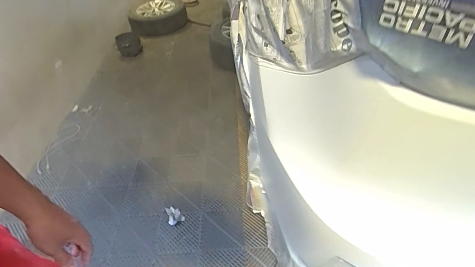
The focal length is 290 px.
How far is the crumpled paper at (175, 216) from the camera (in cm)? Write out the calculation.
Edges: (171, 206), (175, 224)
Real size: about 9.2 cm
Size in the image = sqrt((175 - 171)^2 + (224 - 206)^2) = 18 px
Distance from the camera = focal length * real size / size in the image = 290 * 9.2 / 18 = 148.2 cm
